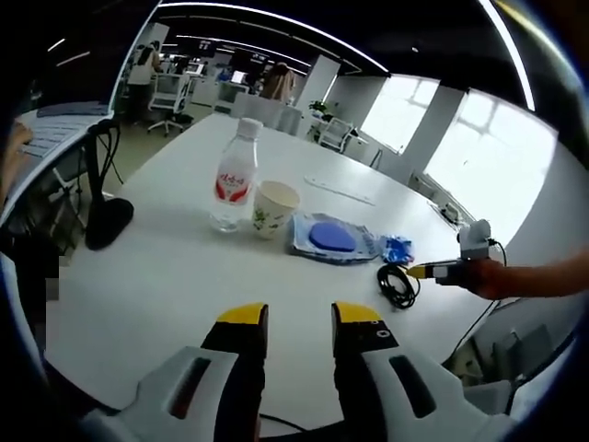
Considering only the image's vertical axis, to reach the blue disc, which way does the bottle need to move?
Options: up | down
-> down
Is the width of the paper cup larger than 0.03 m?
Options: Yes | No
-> Yes
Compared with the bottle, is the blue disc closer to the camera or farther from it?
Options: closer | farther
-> farther
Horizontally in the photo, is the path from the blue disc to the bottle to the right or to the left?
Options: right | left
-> left
